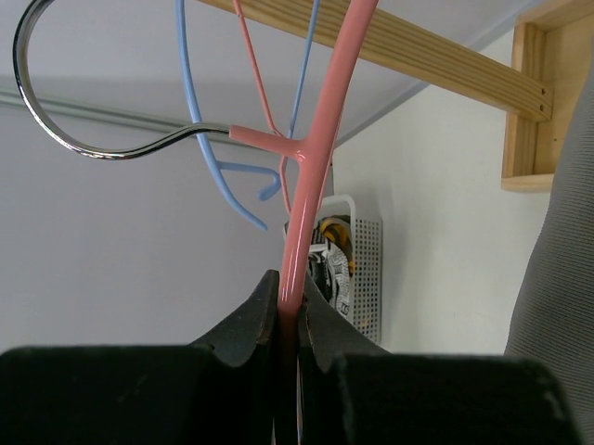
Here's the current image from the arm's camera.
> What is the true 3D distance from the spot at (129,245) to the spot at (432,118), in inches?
Around 27 inches
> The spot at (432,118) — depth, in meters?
Around 0.68 meters
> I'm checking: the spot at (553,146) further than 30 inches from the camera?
No
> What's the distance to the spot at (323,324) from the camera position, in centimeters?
Around 9 centimeters
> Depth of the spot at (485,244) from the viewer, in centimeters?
Around 56 centimeters
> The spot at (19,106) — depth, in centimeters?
Around 74 centimeters
